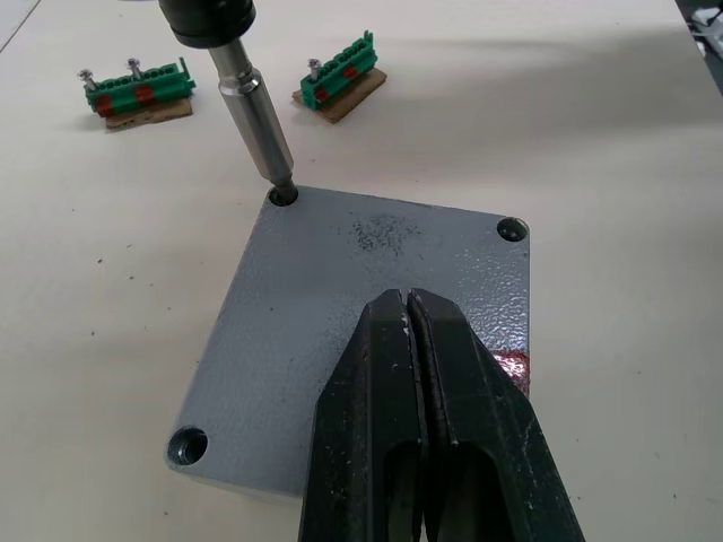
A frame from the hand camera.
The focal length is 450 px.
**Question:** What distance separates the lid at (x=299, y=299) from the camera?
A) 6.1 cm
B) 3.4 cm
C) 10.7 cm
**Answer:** C)

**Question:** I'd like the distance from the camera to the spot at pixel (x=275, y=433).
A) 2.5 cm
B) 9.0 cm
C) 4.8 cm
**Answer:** B)

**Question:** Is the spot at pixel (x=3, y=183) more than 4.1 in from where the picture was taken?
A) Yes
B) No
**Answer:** A)

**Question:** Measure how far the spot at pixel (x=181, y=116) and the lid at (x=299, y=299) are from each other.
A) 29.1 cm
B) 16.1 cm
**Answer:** B)

